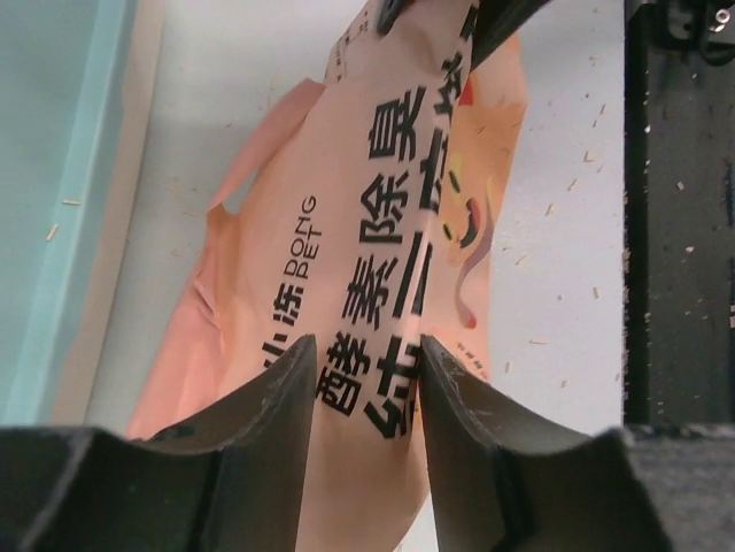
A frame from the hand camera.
| pixel (x=120, y=313) depth | 29.0 cm |
| pixel (x=257, y=498) camera depth | 6.9 cm |
| depth to pixel (x=374, y=288) | 14.4 cm |
| which nearer pixel (x=510, y=434) vs pixel (x=600, y=211) | pixel (x=510, y=434) |
| depth at pixel (x=131, y=135) | 26.2 cm |
